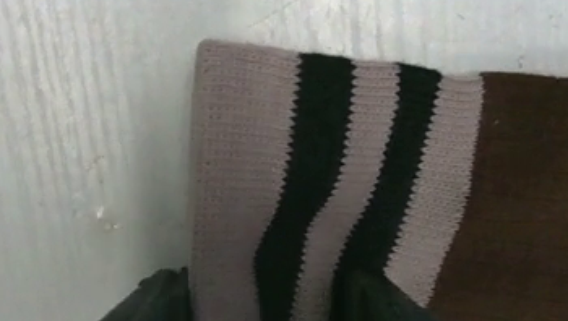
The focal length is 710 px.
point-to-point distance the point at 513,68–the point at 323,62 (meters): 0.041
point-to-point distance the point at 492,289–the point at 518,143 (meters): 0.032
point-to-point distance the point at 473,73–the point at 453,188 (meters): 0.025
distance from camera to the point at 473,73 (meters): 0.149
